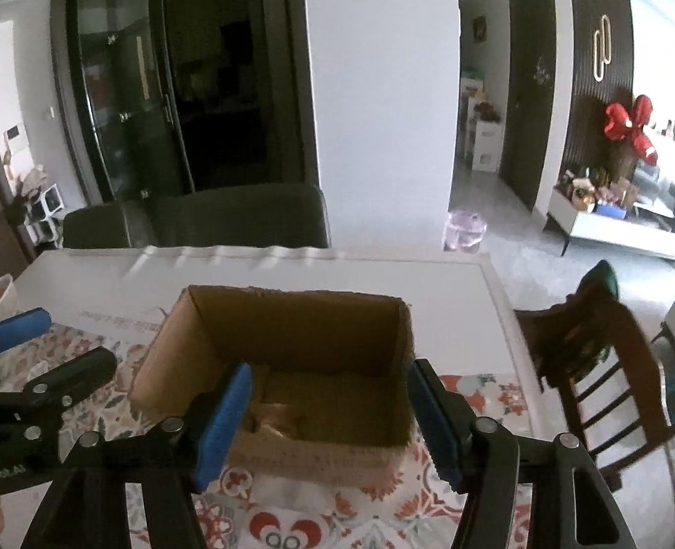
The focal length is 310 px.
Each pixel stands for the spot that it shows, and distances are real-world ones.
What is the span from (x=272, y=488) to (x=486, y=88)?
13.379ft

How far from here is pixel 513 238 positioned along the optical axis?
2.001 metres

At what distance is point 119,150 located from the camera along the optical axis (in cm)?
138.4

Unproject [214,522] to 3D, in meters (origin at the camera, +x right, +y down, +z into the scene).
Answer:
(-0.130, 0.265, 0.229)

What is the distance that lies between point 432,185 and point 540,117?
179.7 centimetres

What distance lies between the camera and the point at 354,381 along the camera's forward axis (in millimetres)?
356

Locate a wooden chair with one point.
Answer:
(598, 352)

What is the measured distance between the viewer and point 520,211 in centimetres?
235.1

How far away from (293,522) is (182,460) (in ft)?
0.895

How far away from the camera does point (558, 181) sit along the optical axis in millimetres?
1807

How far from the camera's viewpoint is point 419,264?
570mm

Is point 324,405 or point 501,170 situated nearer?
point 324,405

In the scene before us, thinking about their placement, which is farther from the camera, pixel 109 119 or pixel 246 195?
pixel 109 119

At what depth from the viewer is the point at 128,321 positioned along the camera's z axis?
47.5 centimetres

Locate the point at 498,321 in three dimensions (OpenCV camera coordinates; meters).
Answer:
(0.260, 0.074, 0.443)

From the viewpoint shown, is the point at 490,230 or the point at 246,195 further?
the point at 490,230

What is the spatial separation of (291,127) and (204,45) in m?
0.657

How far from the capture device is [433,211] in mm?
1366
